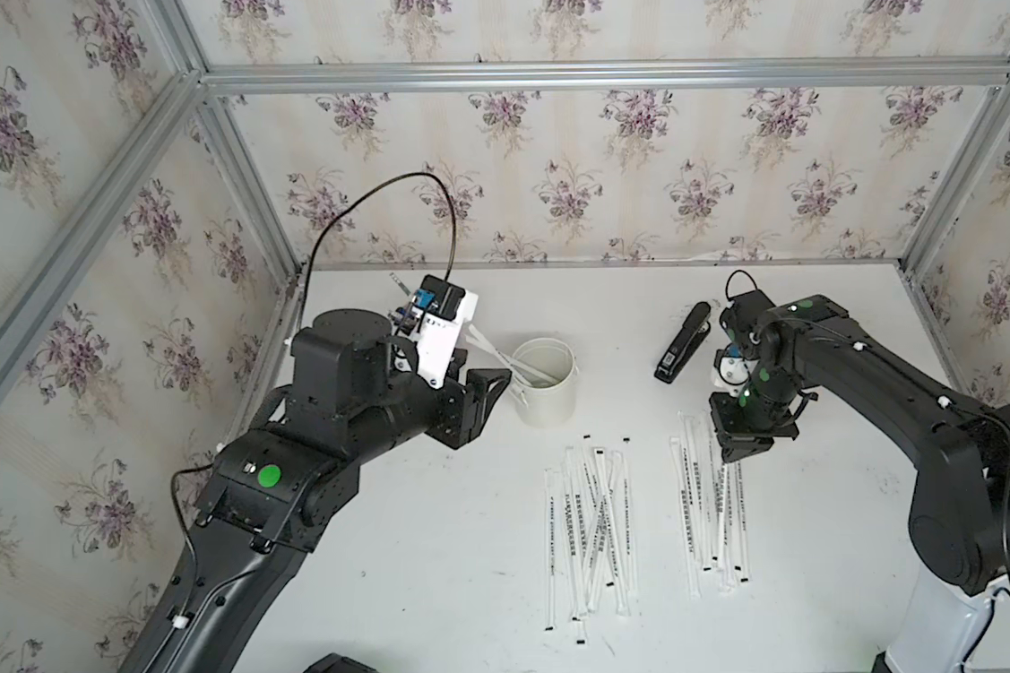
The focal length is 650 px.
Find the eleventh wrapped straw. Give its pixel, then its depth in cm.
(626, 470), 95.7 cm
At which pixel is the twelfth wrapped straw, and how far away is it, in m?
(567, 450), 0.986 m
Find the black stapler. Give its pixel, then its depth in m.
(690, 337), 1.085 m
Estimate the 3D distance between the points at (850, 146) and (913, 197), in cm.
17.9
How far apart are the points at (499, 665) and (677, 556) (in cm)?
26.3
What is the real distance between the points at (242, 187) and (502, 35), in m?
0.511
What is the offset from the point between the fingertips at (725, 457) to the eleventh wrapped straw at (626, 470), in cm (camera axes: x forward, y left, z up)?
7.4, 12.8, -3.5
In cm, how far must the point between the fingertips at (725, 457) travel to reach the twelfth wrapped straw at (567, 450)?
23.9
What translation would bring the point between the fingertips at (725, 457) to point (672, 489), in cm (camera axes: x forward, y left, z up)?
6.0, 6.3, -5.8
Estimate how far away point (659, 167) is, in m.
1.123
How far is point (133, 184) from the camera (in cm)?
79.1
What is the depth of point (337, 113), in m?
1.028
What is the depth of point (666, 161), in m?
1.119
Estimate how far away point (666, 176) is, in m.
1.139
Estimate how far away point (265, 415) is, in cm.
48.6
